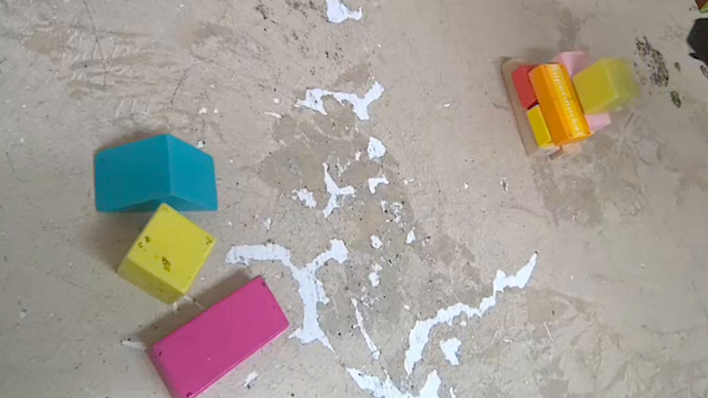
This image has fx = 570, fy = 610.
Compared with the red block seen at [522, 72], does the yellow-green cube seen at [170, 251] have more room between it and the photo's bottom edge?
no
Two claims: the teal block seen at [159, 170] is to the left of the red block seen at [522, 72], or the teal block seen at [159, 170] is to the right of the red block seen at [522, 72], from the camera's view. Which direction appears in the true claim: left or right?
left
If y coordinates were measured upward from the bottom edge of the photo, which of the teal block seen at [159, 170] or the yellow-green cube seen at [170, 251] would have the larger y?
the teal block
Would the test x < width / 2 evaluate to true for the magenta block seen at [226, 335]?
yes
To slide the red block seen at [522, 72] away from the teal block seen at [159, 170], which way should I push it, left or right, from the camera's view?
right
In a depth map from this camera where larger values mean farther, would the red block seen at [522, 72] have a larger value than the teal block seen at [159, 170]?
yes
